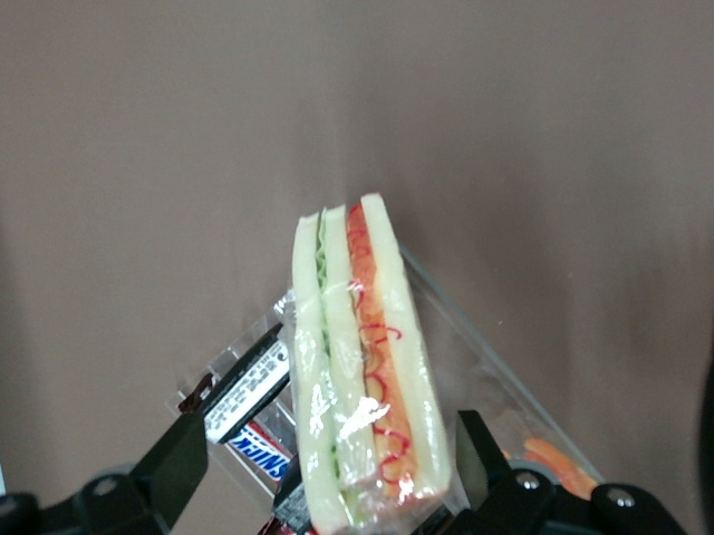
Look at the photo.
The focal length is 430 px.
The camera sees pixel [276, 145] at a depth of 37.8 cm.
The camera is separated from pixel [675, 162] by 36.7 cm.
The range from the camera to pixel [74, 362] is 40.2 cm.
